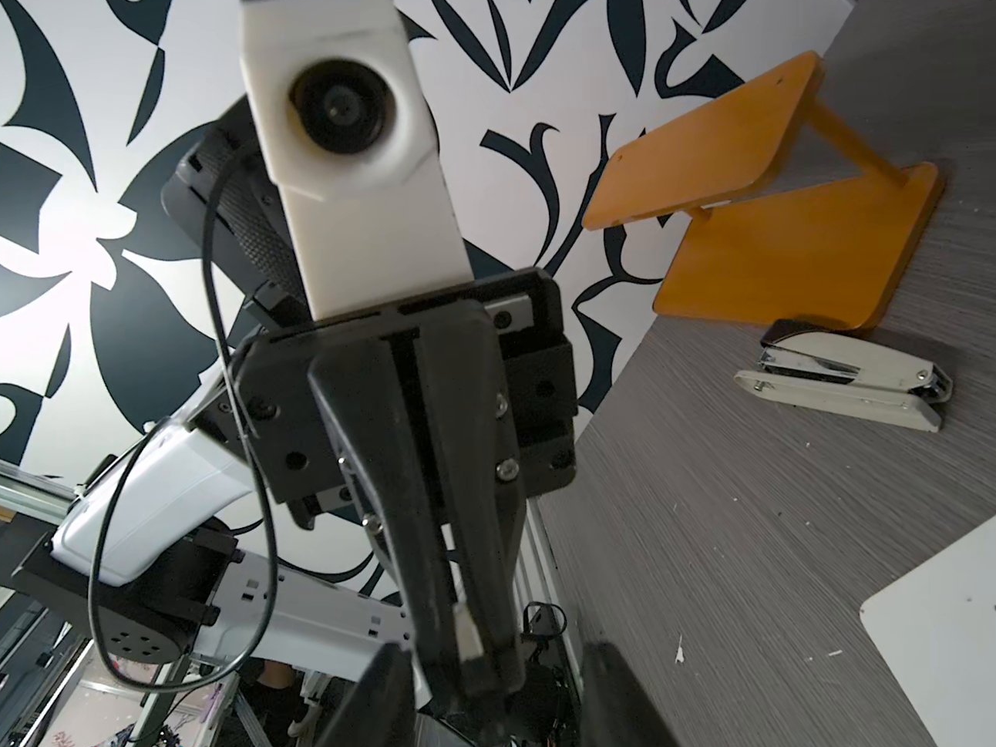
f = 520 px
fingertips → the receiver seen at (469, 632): 1 centimeter
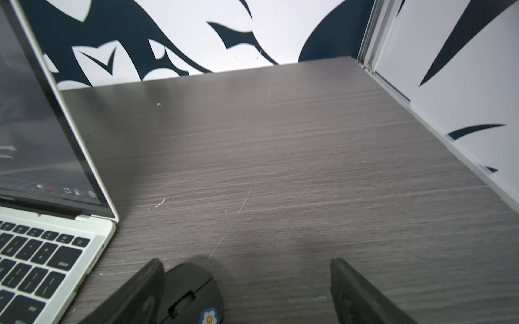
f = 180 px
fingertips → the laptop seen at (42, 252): 21 centimeters
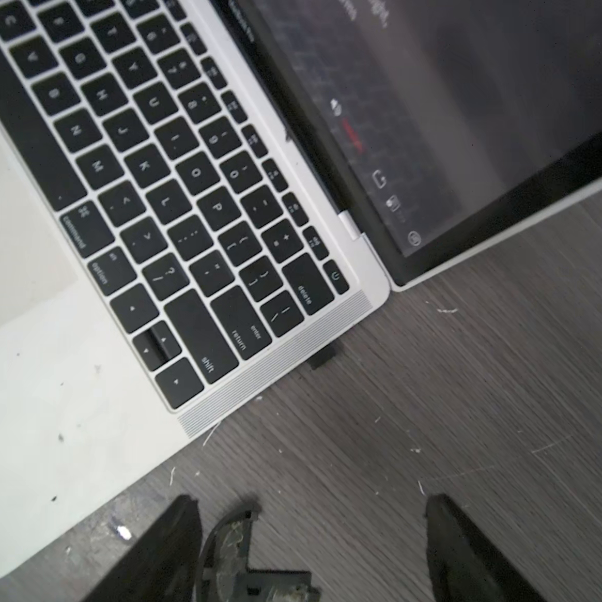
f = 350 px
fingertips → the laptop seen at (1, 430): 14 centimeters
